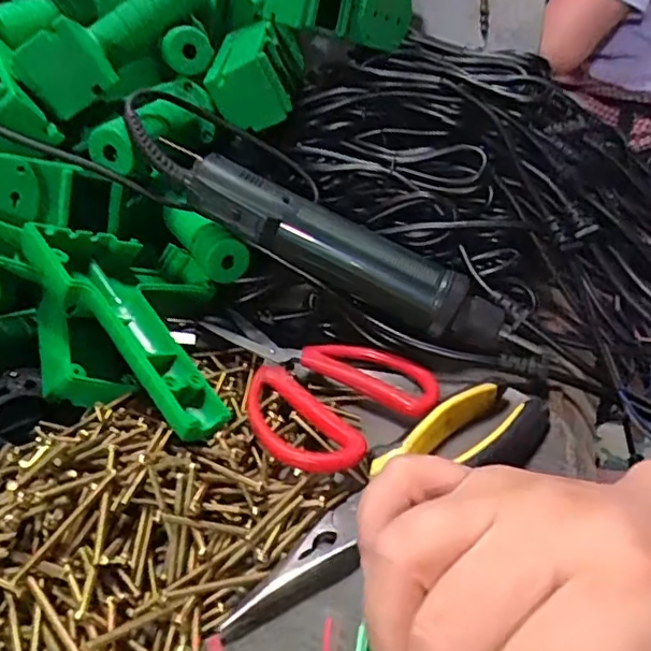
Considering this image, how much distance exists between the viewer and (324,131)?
1.586ft

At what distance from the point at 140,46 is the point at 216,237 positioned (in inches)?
7.86

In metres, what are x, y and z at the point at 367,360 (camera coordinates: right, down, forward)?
(0.027, 0.022, 0.386)

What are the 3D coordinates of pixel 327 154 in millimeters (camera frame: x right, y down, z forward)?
(1, -133, 470)

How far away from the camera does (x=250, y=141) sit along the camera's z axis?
1.488 feet

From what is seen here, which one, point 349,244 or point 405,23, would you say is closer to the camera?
point 349,244

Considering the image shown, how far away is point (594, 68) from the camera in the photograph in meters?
1.184

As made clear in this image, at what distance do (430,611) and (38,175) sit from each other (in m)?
0.346

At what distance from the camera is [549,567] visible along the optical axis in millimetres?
149

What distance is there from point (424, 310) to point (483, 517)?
219 mm

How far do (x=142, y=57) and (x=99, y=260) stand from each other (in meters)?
0.227

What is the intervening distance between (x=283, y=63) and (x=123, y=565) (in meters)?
0.376

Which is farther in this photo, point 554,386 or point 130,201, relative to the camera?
point 130,201

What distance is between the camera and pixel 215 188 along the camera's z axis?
0.373 meters

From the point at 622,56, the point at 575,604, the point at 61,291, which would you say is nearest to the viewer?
the point at 575,604

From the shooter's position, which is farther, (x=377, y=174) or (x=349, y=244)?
(x=377, y=174)

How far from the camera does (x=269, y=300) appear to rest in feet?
1.550

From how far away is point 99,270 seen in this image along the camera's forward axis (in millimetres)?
370

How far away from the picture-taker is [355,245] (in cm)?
37.6

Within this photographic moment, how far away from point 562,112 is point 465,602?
509 millimetres

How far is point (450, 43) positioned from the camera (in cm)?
53.6

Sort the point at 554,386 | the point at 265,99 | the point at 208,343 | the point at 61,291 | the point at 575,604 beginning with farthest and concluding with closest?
the point at 265,99 → the point at 208,343 → the point at 554,386 → the point at 61,291 → the point at 575,604

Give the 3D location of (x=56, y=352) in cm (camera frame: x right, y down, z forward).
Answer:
(-14.8, 1.5, 33.3)
